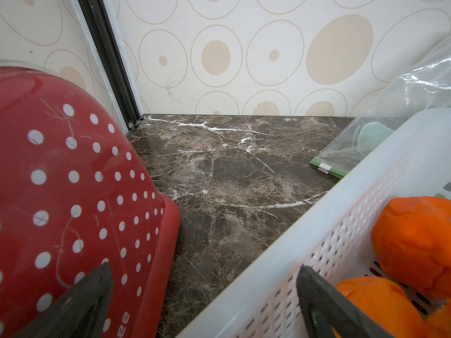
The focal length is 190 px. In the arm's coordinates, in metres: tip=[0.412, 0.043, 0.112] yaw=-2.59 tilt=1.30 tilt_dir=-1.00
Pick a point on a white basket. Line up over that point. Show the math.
White basket: pixel (315, 223)
Spot straight below the gripper: (212, 323)
Error right in the picture ~ 0.073 m
Error up in the picture ~ 0.033 m
Picture right, in the arm's axes = (cos(yaw), sin(yaw)) = (cos(-2.59), sin(-2.59)) = (-0.852, -0.524)
Picture up, in the arm's axes = (-sin(yaw), cos(yaw)) = (0.524, -0.852)
Move = error right * picture right + error up * picture up = 0.073 * (-0.852, -0.524) + 0.033 * (0.524, -0.852) = (-0.045, -0.066) m
Goal = tip + move = (0.412, 0.043) + (-0.045, -0.066) = (0.367, -0.023) m
Length of the move = sqrt((-0.045)**2 + (-0.066)**2) = 0.080 m
Lined up before the move (within 0.02 m)? 0.080 >= 0.02, so no
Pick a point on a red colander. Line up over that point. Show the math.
Red colander: pixel (36, 190)
Spot straight below the gripper: (212, 323)
Error right in the picture ~ -0.068 m
Error up in the picture ~ 0.018 m
Picture right, in the arm's axes = (cos(yaw), sin(yaw)) = (cos(-2.59), sin(-2.59)) = (-0.852, -0.524)
Picture up, in the arm's axes = (-sin(yaw), cos(yaw)) = (0.524, -0.852)
Move = error right * picture right + error up * picture up = -0.068 * (-0.852, -0.524) + 0.018 * (0.524, -0.852) = (0.067, 0.020) m
Goal = tip + move = (0.412, 0.043) + (0.067, 0.020) = (0.479, 0.063) m
Length of the move = sqrt(0.067**2 + 0.020**2) = 0.070 m
Lined up before the move (within 0.02 m)? 0.070 >= 0.02, so no
